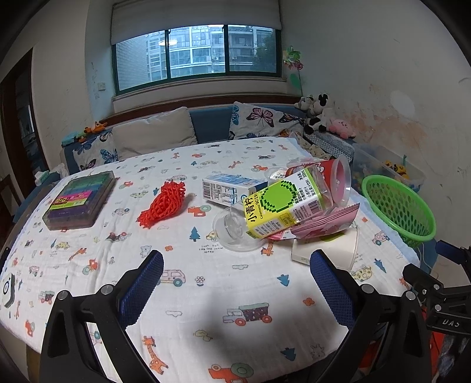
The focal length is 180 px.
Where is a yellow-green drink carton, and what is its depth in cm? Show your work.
Position in the image: (280, 206)
Endpoints: (246, 223), (326, 184)
Span in the image = √((326 - 246)² + (223 - 184)²) = 89 px
Actual span ≈ 11.0 cm
Distance from the camera = focal length · actual span / span in the image = 180 · 11.0 / 89 = 22.2 cm
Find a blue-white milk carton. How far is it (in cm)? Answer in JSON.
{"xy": [227, 188], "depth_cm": 30.7}
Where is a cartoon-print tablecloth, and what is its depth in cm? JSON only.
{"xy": [206, 298], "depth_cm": 20.3}
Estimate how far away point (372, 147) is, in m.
0.927
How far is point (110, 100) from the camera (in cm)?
141.9
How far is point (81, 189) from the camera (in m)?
0.356
